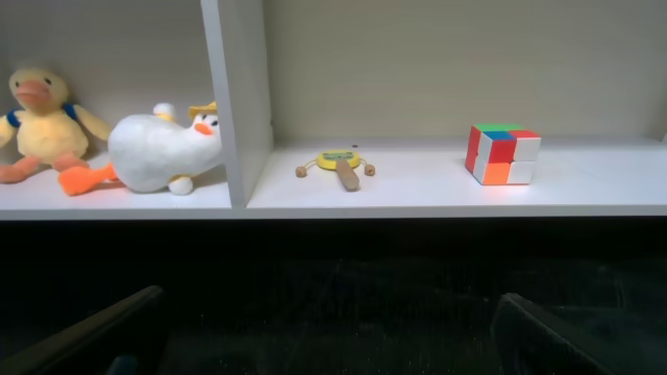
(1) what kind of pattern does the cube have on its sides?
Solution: it has a grid of differently coloured squares.
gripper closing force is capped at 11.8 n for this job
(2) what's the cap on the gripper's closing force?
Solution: the closing force is capped at 11.8 n.
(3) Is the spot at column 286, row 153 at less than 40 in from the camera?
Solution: Yes.
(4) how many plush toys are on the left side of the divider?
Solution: two plush toys
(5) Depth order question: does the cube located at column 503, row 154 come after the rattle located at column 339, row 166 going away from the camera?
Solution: No.
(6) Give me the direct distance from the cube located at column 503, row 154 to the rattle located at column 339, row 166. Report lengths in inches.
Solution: 6.6 in.
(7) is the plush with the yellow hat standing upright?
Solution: no, it's lying down on the shelf.
